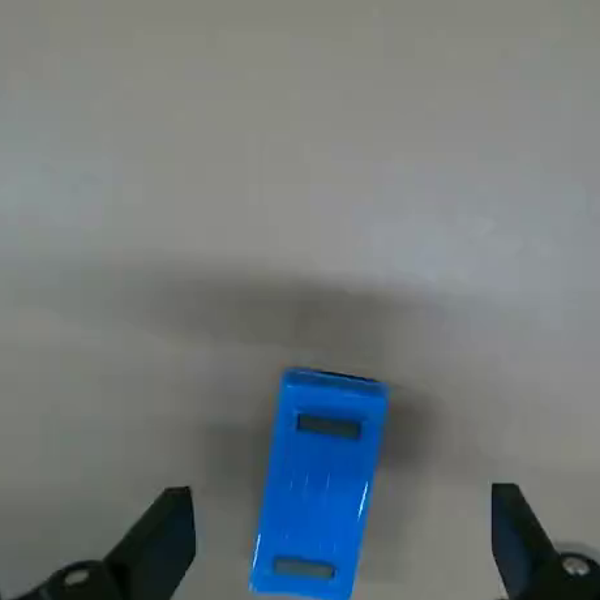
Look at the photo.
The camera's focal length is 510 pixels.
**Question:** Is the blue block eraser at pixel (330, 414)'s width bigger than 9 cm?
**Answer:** no

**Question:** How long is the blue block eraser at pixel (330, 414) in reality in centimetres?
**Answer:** 10.9

